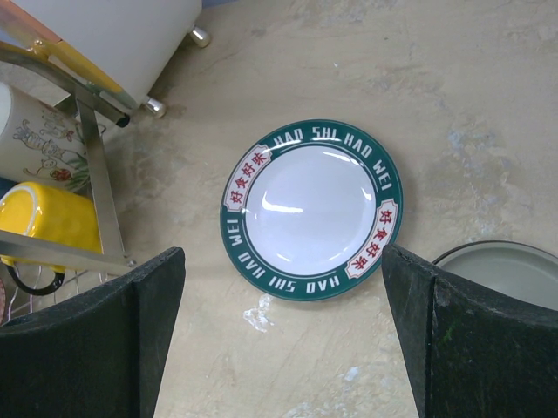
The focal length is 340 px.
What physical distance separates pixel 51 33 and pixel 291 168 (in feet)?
0.891

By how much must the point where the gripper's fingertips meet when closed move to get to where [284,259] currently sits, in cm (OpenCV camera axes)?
(0.1, 3.3, 22.2)

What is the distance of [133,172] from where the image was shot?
49.1cm

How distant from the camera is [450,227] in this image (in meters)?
0.331

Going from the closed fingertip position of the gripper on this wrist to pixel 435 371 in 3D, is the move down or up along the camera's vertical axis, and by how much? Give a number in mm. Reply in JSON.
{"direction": "down", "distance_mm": 30}

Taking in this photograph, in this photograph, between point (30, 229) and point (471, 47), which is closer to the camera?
point (30, 229)

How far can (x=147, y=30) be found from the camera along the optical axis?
40.0 centimetres

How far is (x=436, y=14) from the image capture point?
397 millimetres

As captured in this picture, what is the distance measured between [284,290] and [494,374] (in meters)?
0.286

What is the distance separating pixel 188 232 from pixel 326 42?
0.302 meters

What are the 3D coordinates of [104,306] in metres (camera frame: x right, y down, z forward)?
(-0.045, 0.024, 0.085)

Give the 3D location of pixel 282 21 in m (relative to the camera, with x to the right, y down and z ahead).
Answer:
(-0.003, -0.268, 0.473)

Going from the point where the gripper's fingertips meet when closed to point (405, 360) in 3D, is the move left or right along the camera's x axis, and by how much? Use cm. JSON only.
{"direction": "right", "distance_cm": 4.5}

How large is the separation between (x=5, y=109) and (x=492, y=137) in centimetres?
50.3

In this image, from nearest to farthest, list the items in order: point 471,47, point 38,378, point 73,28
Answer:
point 38,378 < point 73,28 < point 471,47

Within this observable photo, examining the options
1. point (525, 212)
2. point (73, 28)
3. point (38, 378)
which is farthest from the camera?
point (73, 28)

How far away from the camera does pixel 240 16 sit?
19.81 inches

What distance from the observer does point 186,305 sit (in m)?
0.405

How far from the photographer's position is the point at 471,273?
29.9cm

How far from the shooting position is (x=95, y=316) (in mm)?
80

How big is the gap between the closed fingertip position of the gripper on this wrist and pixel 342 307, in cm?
21.9

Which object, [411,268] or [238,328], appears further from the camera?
[238,328]

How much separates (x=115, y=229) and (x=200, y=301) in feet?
0.433

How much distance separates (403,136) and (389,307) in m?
0.182

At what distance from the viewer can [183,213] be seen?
442 mm

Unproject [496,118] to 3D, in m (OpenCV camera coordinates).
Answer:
(0.214, -0.096, 0.343)
